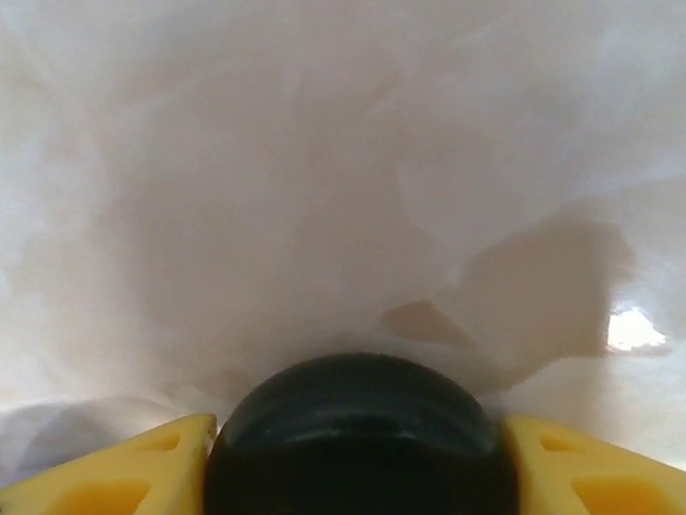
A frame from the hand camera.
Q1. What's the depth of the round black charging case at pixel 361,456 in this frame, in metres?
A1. Somewhere near 0.077m.

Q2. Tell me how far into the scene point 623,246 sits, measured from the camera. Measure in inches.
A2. It's 3.1in away.

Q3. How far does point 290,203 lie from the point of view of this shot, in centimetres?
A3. 8.4cm.

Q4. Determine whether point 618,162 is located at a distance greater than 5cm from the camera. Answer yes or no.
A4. Yes.

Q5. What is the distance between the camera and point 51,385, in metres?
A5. Around 0.104m.

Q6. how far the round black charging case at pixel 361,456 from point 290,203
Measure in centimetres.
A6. That's roughly 3.9cm.

